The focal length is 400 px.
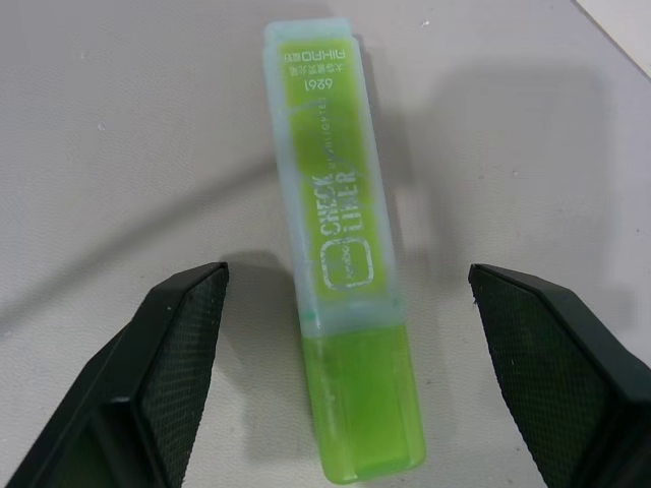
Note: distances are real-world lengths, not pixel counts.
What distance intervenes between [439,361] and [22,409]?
0.105 metres

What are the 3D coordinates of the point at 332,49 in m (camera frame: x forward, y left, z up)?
(0.095, -0.002, 0.047)

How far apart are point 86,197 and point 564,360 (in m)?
0.112

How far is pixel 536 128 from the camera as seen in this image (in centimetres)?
11.8

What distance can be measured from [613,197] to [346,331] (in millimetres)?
92

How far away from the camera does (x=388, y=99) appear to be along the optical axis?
0.114 m

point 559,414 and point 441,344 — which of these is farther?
point 441,344

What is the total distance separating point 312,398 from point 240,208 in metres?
0.050

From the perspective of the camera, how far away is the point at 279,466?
0.330ft

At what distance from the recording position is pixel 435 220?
0.366 ft

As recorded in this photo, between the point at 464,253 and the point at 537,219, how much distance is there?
2.5 centimetres

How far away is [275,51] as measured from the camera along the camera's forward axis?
0.307 feet

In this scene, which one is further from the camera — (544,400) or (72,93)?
(72,93)

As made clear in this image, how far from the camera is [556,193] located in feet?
0.382

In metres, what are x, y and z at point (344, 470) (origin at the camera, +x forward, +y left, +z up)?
(0.085, -0.004, -0.048)

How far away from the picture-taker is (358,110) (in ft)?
0.308

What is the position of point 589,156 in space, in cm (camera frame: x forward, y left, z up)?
(11.9, -7.9, 2.7)

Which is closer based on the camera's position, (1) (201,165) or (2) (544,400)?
(2) (544,400)

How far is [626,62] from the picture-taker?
122 mm

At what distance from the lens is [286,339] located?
10.3 cm
